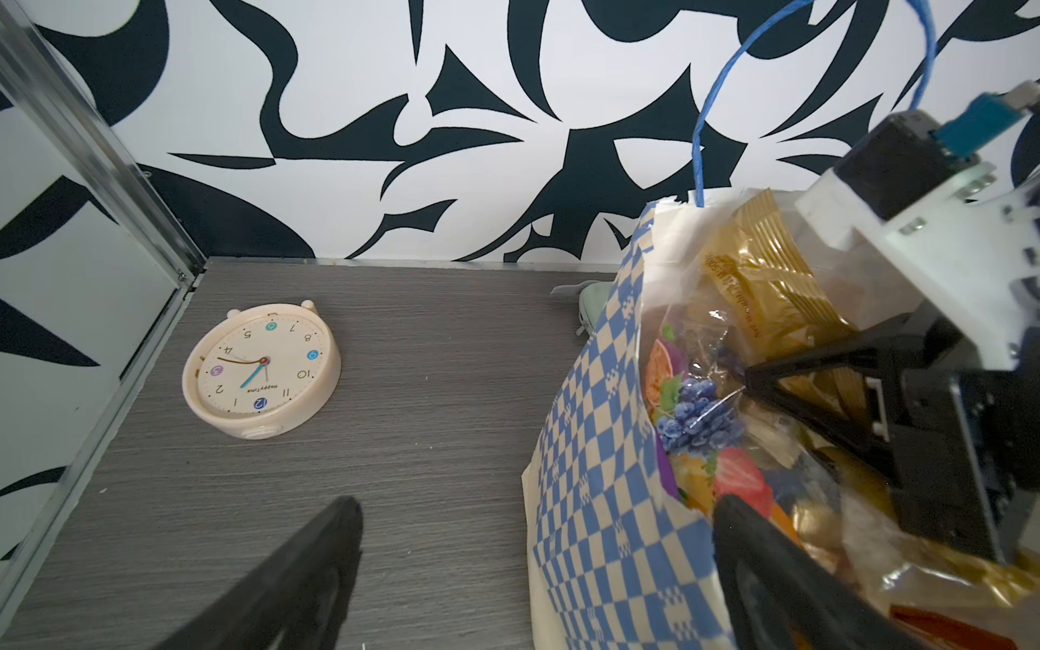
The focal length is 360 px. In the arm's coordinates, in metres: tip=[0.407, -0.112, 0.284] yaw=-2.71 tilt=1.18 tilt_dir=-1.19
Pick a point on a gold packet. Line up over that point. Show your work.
Gold packet: pixel (777, 281)
Where the gripper would land: (488, 607)
Offset right in the picture ≈ 0.119 m
Offset up in the picture ≈ 0.099 m
Picture right, in the arm's axes = (cos(yaw), sin(yaw)) = (cos(-2.71), sin(-2.71)) = (-0.908, -0.418)
Picture up, in the arm's axes = (-sin(yaw), cos(yaw)) = (0.418, -0.908)
Move = offset right × picture right + offset up × picture up = 0.119 × (-0.908, -0.418) + 0.099 × (0.418, -0.908) = (-0.067, -0.140) m
Target = tip + move = (0.407, -0.112) + (-0.067, -0.140) = (0.340, -0.252) m
Distance to move = √((-0.067)² + (-0.140)²) = 0.155 m
Already lined up (within 0.02 m)? 0.155 ≥ 0.02, so no
